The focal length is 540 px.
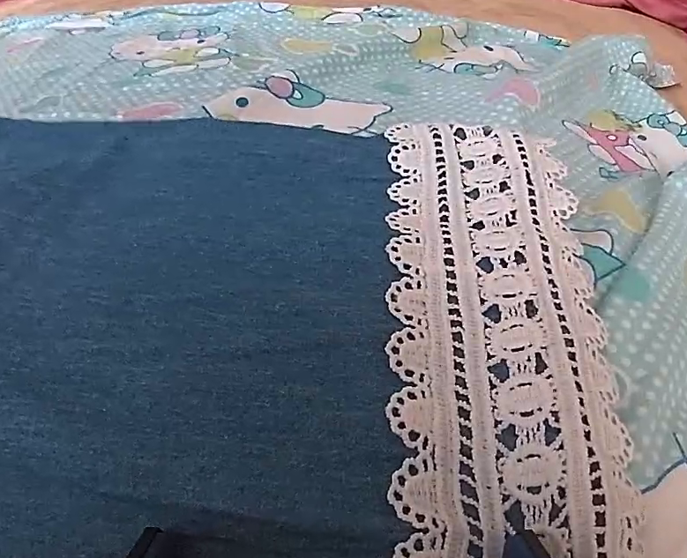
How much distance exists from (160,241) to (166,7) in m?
0.38

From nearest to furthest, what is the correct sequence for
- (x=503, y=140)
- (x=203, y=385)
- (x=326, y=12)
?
(x=203, y=385), (x=503, y=140), (x=326, y=12)

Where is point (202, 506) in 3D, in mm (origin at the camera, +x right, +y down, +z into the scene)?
(-33, 51, 112)

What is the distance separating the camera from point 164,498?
0.371 ft

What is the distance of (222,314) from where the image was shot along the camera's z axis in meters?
0.15

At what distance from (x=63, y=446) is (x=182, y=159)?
5.21 inches

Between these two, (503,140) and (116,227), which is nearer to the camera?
(116,227)

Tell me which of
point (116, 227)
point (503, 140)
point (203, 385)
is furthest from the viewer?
point (503, 140)

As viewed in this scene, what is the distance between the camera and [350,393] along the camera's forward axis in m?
0.13

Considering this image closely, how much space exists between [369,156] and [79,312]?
0.405ft

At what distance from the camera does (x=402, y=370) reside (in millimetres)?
136

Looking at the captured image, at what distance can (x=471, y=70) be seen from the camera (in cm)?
35.2

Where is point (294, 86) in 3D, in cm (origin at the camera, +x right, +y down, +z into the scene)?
(-2.8, -11.4, 30.3)

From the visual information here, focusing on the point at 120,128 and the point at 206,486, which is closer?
the point at 206,486

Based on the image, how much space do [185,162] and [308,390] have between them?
0.410ft

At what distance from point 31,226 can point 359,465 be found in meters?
0.15

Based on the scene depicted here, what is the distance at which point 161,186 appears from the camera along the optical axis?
201 millimetres

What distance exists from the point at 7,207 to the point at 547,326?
204 mm

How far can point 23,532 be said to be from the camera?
0.342 ft

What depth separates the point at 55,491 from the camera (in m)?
0.11

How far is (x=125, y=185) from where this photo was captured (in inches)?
7.98

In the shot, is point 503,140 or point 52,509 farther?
point 503,140

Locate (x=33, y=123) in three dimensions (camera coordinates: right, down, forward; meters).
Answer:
(-0.161, -0.091, 0.247)
